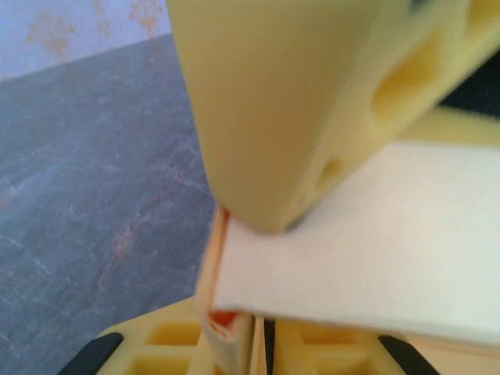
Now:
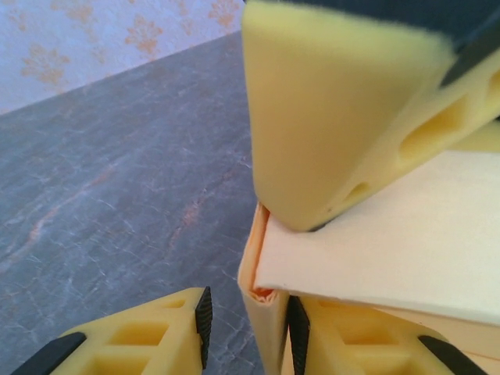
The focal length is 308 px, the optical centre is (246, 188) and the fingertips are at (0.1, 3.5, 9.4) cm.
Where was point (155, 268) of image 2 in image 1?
[79, 320]
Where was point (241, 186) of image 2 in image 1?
[180, 207]
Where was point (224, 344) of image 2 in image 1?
out of view
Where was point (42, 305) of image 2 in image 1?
out of view
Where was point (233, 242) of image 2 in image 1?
[177, 275]
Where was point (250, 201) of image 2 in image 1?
[193, 224]
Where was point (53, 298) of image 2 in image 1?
out of view
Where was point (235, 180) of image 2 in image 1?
[173, 200]
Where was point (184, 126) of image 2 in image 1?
[108, 138]
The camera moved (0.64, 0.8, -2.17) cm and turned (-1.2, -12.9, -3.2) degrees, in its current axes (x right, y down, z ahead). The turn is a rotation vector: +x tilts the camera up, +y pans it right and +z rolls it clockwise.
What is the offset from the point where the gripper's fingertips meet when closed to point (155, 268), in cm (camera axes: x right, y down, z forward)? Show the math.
Match in image 1: (79, 320)
Lens distortion: small
With the camera's turn undone = (79, 320) rotated by (1.2, 12.9, 3.2) degrees = (155, 294)
Disparity in y = 294 − 268 = 26 px
Pixels from centre = 294 − 188 = 106 px
Depth = (focal length × move down − pixels from centre × move ahead) ÷ disparity = (308 × 0.8 − 106 × (-2.17)) ÷ 26 = (246.4 − (-230.02)) ÷ 26 = 476.42 ÷ 26 = 18.3 cm
Right of the camera = (x − centre x) × depth ÷ focal length = (155 − 246) × 18.3 ÷ 308 = -5.4 cm
Down from the camera = (y − centre y) × depth ÷ focal length = (268 − 188) × 18.3 ÷ 308 = 4.8 cm
Offset = (right, down, depth) − fingertips = (-5.4, 4.8, 18.3) − (0.1, 3.5, 9.4) = (-5.5, 1.3, 8.9) cm
Is that point where the fingertips would close? no
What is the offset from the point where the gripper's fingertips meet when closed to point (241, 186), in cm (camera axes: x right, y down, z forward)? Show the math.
Match in image 1: (180, 207)
Lens distortion: small, but there's too little parallax to triangulate reliably
Depth ≈ 22.3 cm
Right of the camera = (x − centre x) × depth ÷ focal length = (241 − 246) × 22.3 ÷ 308 = -0.4 cm
Down from the camera = (y − centre y) × depth ÷ focal length = (186 − 188) × 22.3 ÷ 308 = -0.1 cm
Offset = (right, down, depth) − fingertips = (-0.4, -0.1, 22.3) − (0.1, 3.5, 9.4) = (-0.5, -3.6, 12.9) cm
Is that point where the fingertips would close? no
